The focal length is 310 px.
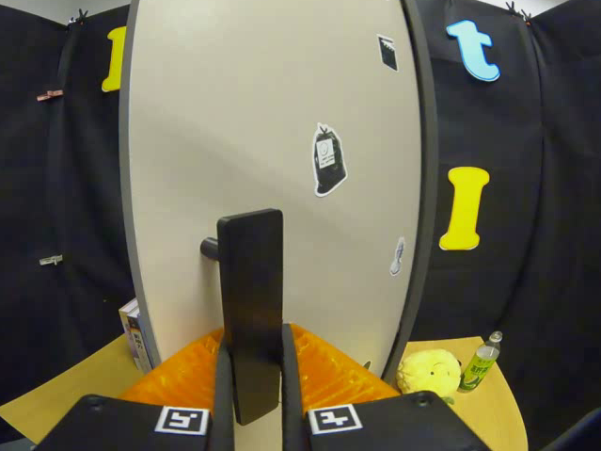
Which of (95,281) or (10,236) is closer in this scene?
(10,236)

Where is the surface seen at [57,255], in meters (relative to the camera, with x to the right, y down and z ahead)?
(-0.890, 0.153, 0.887)

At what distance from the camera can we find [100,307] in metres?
0.973

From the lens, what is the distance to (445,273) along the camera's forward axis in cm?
98.2

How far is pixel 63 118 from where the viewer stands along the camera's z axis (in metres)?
0.804

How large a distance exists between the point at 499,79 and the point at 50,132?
1630 millimetres

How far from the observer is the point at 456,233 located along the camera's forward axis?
943 millimetres

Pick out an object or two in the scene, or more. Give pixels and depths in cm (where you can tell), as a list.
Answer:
- black bag-shaped sticker (327, 159)
- wooden tabletop (64, 400): 44.8 cm
- pale off-white cabinet door (262, 133)
- pale cap (497, 336): 57.6 cm

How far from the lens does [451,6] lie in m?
0.722

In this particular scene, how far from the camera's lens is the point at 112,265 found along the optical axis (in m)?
0.955

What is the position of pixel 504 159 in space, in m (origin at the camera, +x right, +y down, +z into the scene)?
(0.709, -0.234, 0.869)

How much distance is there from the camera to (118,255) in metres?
0.947

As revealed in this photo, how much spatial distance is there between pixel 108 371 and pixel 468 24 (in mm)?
1680

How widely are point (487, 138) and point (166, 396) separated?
109.5 cm

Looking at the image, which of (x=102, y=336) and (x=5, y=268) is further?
(x=102, y=336)

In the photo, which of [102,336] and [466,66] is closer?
[466,66]

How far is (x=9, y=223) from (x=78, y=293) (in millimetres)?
412

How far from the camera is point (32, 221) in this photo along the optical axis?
776 millimetres
